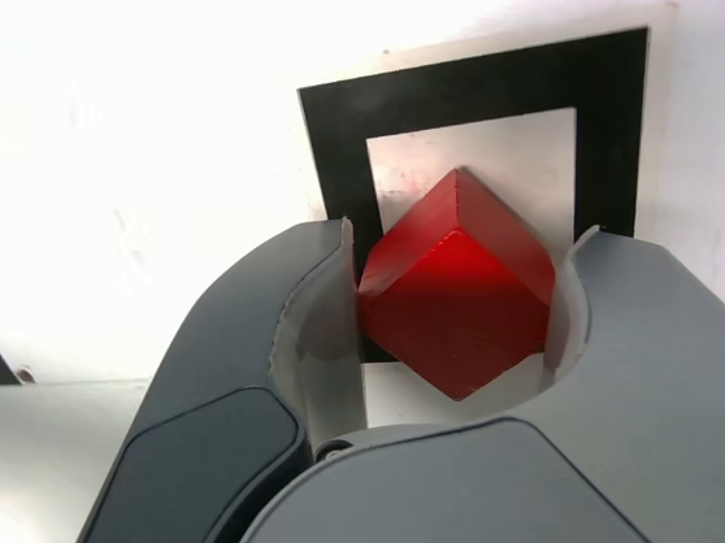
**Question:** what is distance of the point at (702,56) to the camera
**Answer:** 135 millimeters.

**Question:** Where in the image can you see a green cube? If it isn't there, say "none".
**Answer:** none

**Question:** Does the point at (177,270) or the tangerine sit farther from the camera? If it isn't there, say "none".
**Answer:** none

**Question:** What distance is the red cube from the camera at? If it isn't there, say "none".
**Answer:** 122 millimeters.

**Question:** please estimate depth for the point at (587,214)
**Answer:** 161 millimeters.

